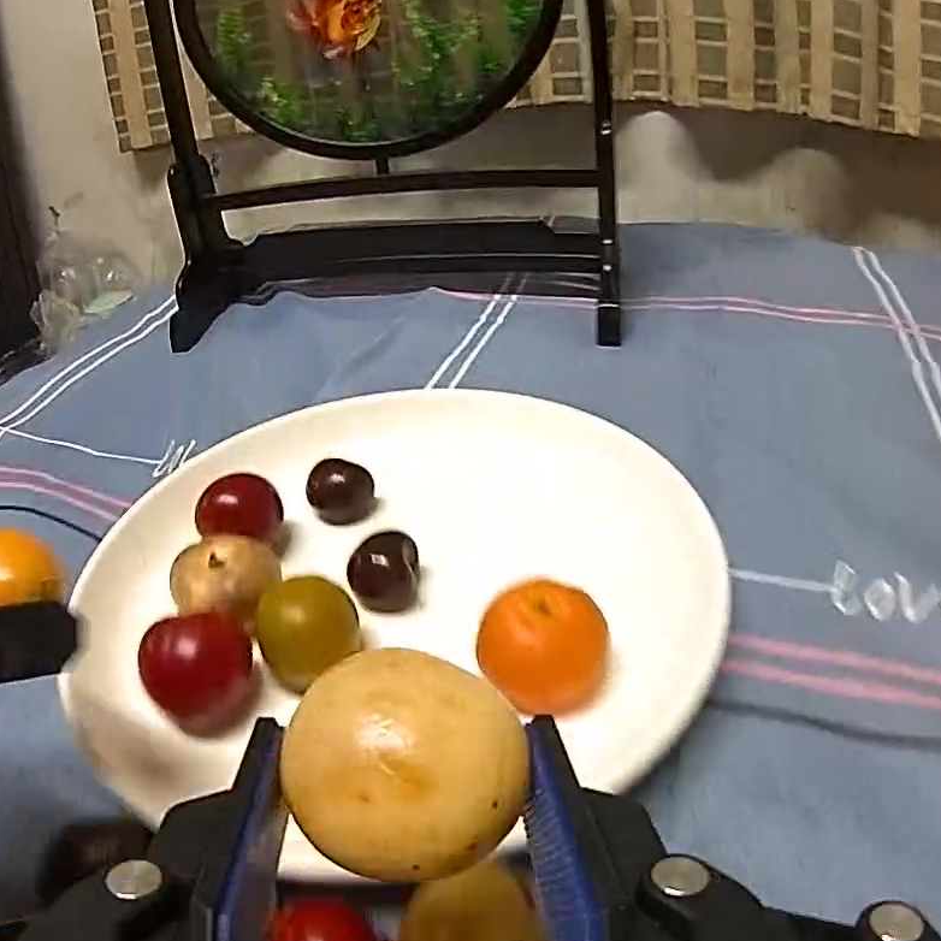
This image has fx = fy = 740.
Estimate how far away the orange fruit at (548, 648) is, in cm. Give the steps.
True size ≈ 4.2 cm
Endpoints: (478, 634), (606, 660)
Size in pixels = sqrt((606 - 478)^2 + (660 - 634)^2) = 131 px
Depth = focal length * true size / size in pixels = 740 * 4.2 / 131 = 23.7 cm
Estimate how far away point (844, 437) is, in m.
0.343
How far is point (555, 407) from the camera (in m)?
0.341
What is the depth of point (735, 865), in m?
0.192
